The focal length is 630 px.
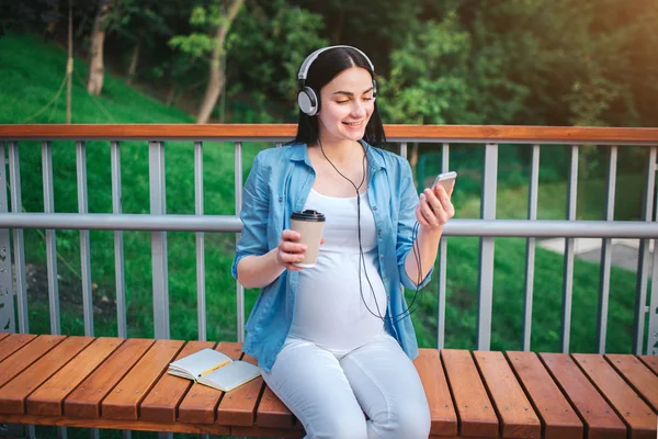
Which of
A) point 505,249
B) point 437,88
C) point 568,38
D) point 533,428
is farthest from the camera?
point 568,38

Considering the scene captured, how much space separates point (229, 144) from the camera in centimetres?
1089

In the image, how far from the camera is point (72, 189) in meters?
6.44

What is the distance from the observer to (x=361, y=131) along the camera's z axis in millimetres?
1887

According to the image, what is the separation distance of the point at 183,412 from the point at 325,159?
866 mm

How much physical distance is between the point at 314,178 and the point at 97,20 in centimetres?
901

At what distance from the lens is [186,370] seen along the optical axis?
201cm

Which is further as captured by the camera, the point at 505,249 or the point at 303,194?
the point at 505,249

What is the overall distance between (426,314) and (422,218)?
507 cm

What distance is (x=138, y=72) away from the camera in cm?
1303

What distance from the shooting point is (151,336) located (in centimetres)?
508

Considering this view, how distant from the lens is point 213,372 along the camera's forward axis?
79.4 inches

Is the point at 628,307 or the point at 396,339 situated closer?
the point at 396,339

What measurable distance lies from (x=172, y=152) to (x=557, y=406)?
25.1ft

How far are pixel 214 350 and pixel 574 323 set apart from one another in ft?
19.4

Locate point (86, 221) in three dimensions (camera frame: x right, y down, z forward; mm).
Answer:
(-949, 6, 2465)

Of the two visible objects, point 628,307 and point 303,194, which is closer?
point 303,194

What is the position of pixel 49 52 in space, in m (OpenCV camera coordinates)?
(-4.60, -2.75, 10.38)

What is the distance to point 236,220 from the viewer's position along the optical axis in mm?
2371

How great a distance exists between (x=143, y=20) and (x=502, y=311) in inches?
367

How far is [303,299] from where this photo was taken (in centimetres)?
187

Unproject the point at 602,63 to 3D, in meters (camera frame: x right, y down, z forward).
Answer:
(6.59, -3.77, 15.20)

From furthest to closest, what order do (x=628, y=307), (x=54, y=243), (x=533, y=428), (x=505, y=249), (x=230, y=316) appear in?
(x=505, y=249) → (x=628, y=307) → (x=230, y=316) → (x=54, y=243) → (x=533, y=428)
